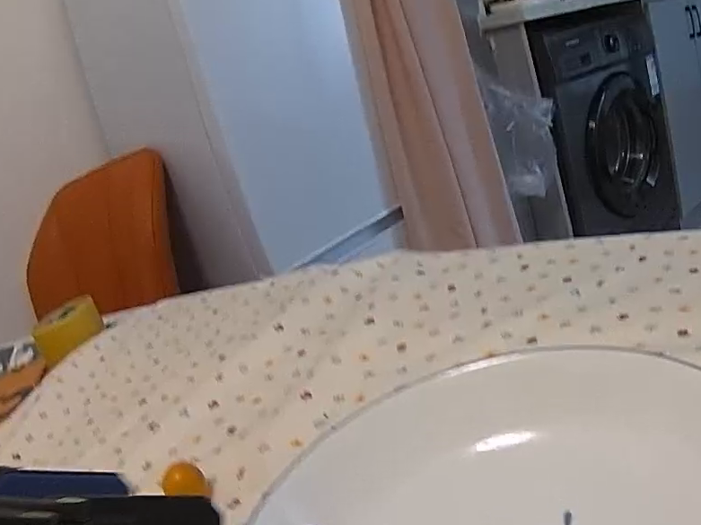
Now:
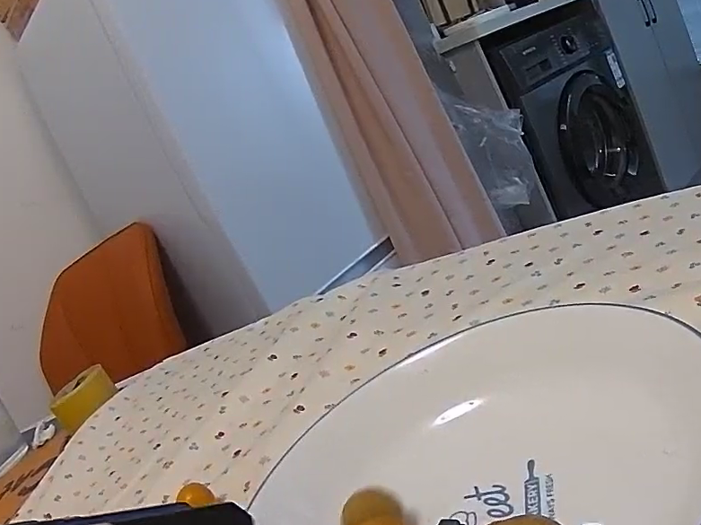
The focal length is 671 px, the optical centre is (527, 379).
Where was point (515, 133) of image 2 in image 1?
[544, 122]
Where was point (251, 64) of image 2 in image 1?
[293, 7]
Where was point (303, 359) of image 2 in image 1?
[312, 336]
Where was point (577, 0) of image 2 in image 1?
[627, 0]
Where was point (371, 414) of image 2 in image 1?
[397, 428]
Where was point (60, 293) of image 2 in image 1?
[57, 210]
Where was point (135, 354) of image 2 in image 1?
[123, 285]
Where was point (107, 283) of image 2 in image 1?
[107, 205]
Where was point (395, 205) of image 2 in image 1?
[412, 175]
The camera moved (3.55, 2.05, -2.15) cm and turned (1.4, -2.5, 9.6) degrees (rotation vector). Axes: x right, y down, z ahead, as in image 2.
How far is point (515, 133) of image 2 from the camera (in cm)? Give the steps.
Same point in image 1: (544, 122)
Lens distortion: too large to triangulate
Depth by eye ≈ 153.9 cm
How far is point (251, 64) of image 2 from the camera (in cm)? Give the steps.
Same point in image 1: (293, 7)
Lens distortion: too large to triangulate
Depth by eye ≈ 106.4 cm
